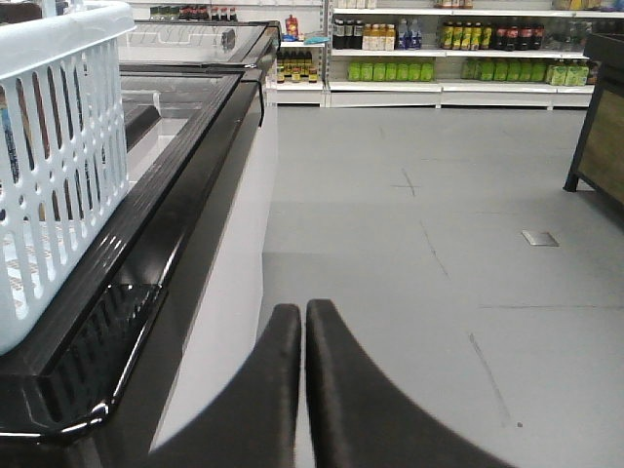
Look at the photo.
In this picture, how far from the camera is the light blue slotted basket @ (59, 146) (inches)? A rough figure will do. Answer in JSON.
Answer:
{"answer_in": 11}
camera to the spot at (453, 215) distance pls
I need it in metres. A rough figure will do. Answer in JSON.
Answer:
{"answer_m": 2.12}
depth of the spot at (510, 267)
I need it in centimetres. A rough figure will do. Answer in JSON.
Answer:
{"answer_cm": 177}
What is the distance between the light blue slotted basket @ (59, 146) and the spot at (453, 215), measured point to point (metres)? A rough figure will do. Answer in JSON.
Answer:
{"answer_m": 2.01}
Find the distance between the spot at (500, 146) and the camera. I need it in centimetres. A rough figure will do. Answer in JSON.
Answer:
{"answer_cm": 289}
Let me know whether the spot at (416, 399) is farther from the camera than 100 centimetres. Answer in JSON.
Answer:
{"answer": true}
